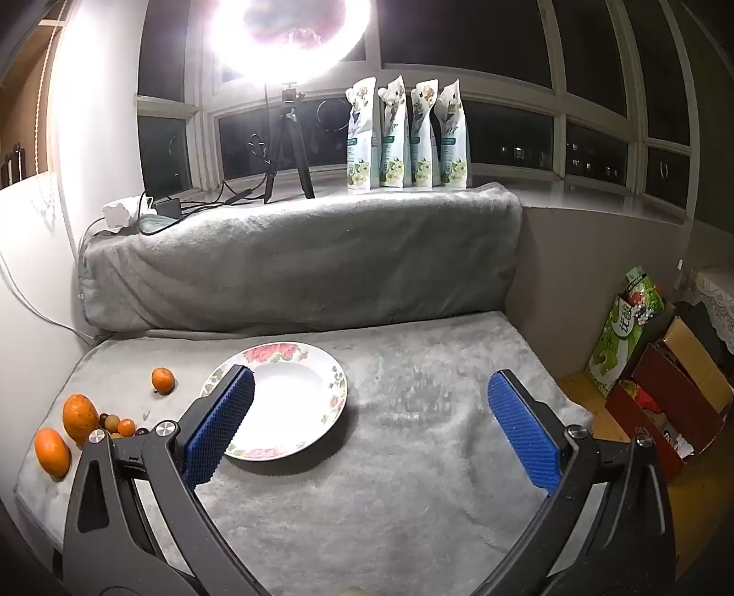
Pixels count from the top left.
[request] The point at (159, 430) or the point at (338, 162): which one is farther away from the camera?
[reply] The point at (338, 162)
[request] So how far away from us is the point at (547, 220) in this picture (centimetres)?
[reply] Roughly 39.3 cm
[request] The point at (455, 179) — depth (centimetres)?
[reply] Roughly 52.4 cm
[request] Camera-to-point at (168, 190) range (centimetres)?
[reply] Roughly 85.1 cm
[request] Out of the point at (388, 174) and the point at (319, 211), which one is the farther away?
[reply] The point at (388, 174)
